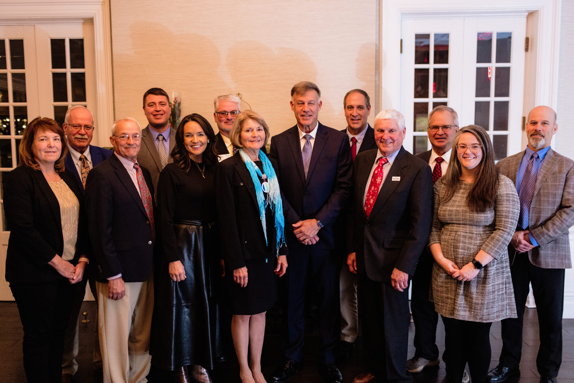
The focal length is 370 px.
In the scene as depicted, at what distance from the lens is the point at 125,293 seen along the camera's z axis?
2355 mm

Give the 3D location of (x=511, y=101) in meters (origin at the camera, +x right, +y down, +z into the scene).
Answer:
(2.49, -1.00, 4.11)

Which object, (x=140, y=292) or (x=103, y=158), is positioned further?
(x=103, y=158)

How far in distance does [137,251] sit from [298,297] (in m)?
1.16

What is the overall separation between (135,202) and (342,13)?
119 inches

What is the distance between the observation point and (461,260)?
223 cm

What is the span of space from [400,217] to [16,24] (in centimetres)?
462

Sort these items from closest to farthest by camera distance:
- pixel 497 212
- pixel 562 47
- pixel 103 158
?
pixel 497 212 < pixel 103 158 < pixel 562 47

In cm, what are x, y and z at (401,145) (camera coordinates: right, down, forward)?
(75, -30, 244)

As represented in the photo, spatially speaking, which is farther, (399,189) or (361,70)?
(361,70)

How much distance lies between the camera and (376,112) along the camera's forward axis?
4043 mm

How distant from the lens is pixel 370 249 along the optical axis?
2.41m

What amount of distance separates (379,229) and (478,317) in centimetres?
75

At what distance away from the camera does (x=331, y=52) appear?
401 centimetres

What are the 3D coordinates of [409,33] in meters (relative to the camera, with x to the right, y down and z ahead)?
(1.35, -1.75, 4.08)

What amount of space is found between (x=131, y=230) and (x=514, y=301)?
2.45m

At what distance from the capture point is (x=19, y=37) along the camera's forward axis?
4.16 metres

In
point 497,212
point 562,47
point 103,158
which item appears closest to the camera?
point 497,212

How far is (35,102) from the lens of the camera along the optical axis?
4.25 m

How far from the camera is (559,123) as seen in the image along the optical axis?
3.93 meters

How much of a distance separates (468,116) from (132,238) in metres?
3.71

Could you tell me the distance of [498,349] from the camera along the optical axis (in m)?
3.08

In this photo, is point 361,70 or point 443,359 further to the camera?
point 361,70
